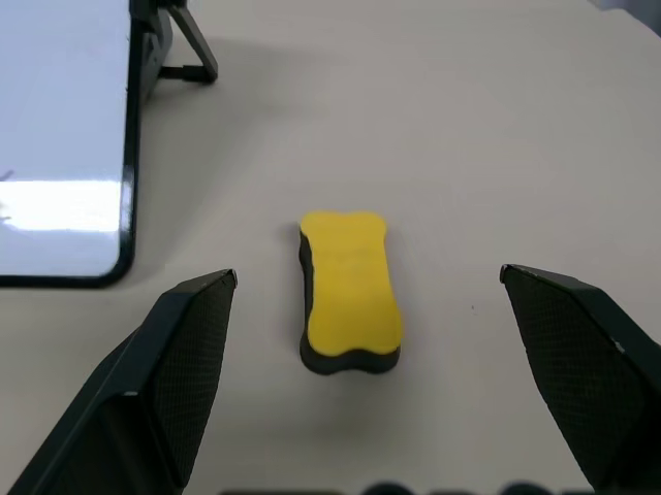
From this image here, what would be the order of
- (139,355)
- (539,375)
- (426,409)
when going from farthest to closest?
1. (426,409)
2. (539,375)
3. (139,355)

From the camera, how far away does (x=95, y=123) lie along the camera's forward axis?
0.16 metres

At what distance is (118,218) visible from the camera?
0.16m

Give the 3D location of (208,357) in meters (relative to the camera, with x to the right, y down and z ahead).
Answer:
(-0.024, 0.022, 0.083)

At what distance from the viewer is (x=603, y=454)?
6.6cm

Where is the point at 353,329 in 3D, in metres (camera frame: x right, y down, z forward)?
(0.010, 0.028, 0.141)

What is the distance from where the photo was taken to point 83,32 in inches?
6.57

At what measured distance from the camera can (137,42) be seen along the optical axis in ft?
0.55

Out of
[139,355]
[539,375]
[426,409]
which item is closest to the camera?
[139,355]

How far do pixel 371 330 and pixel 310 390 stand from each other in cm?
3.3

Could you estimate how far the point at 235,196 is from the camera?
198mm

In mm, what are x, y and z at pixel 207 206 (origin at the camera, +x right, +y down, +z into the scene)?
(-56, -19, 192)

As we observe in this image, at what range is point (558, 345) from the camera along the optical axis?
0.08 m

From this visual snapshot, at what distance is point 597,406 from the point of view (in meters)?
0.07

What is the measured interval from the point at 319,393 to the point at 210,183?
114mm

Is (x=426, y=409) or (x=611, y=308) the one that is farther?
(x=426, y=409)

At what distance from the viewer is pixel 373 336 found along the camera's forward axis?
140 millimetres

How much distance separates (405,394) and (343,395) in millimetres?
23

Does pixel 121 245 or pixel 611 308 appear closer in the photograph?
pixel 611 308

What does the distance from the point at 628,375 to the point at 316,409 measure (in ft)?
0.35

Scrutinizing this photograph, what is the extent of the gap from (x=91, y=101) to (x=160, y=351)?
0.476 feet

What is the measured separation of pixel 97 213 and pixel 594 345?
16.7 cm

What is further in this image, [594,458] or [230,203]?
[230,203]
